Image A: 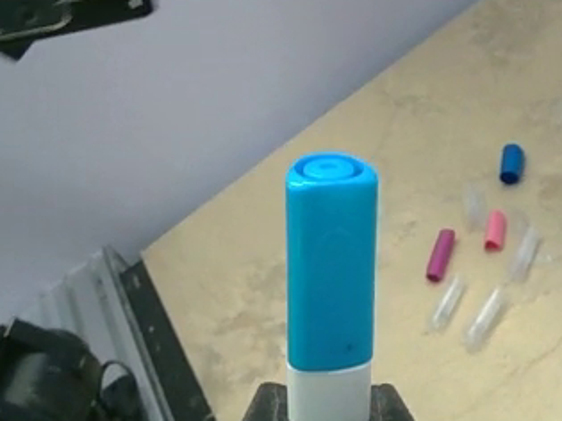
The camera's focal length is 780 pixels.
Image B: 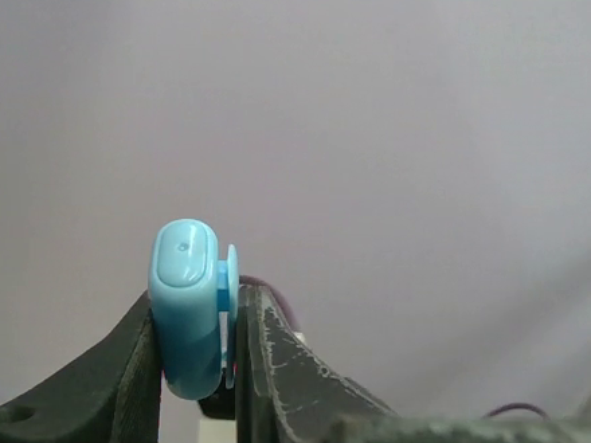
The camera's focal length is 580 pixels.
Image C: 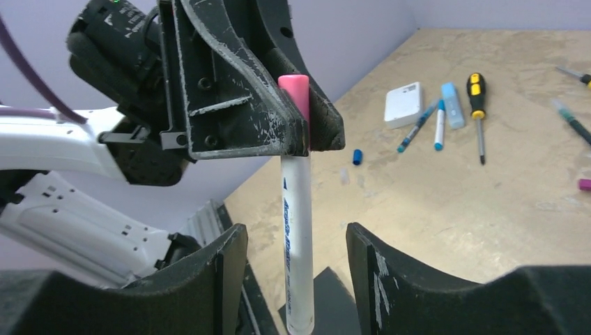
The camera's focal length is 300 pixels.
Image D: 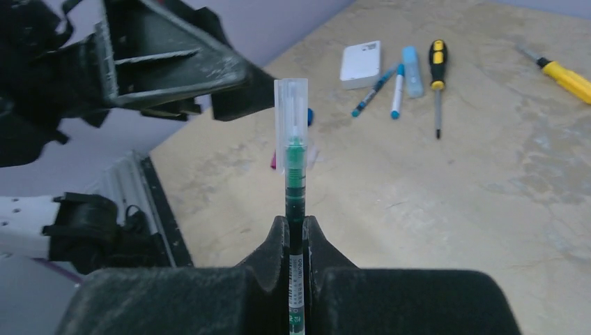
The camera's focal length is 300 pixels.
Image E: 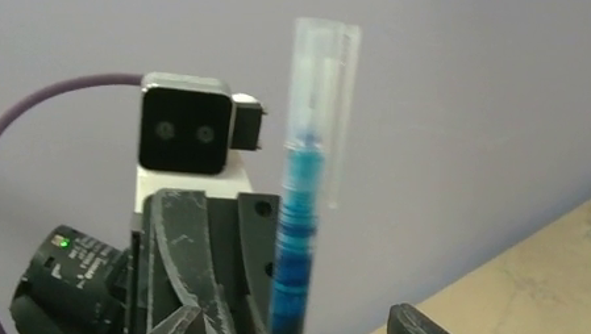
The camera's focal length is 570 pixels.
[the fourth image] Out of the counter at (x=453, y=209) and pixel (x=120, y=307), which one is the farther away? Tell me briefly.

It's the counter at (x=453, y=209).

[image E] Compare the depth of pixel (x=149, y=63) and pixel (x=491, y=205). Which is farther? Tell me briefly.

Pixel (x=491, y=205) sits farther back.

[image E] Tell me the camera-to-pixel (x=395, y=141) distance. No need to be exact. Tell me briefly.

Roughly 66 cm.

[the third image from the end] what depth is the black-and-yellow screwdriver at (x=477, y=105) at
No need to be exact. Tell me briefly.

Roughly 50 cm from the viewpoint.

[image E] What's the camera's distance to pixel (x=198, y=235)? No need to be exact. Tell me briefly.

Looks like 22 cm.

